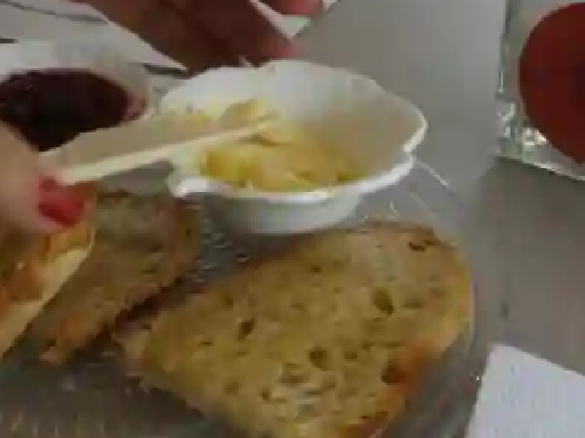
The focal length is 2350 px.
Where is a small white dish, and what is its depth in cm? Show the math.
Pixel: (319, 112)
Opposite edges: (175, 163), (425, 129)
Apparent size = sqrt((425 - 175)^2 + (163 - 129)^2) = 252 px
Physical size ≈ 8.7 cm
Distance = focal length * physical size / apparent size = 2350 * 8.7 / 252 = 81.1 cm
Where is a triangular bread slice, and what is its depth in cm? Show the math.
Pixel: (312, 339)
Opposite edges: (144, 380), (469, 291)
Apparent size = sqrt((469 - 144)^2 + (380 - 291)^2) = 337 px
Physical size ≈ 10.3 cm
Distance = focal length * physical size / apparent size = 2350 * 10.3 / 337 = 71.8 cm
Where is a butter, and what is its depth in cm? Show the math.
Pixel: (277, 159)
Opposite edges: (202, 154), (356, 168)
Apparent size = sqrt((356 - 202)^2 + (168 - 154)^2) = 155 px
Physical size ≈ 5.2 cm
Distance = focal length * physical size / apparent size = 2350 * 5.2 / 155 = 78.8 cm
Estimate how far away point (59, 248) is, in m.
0.71
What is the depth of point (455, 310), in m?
0.73
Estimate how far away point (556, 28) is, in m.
0.83
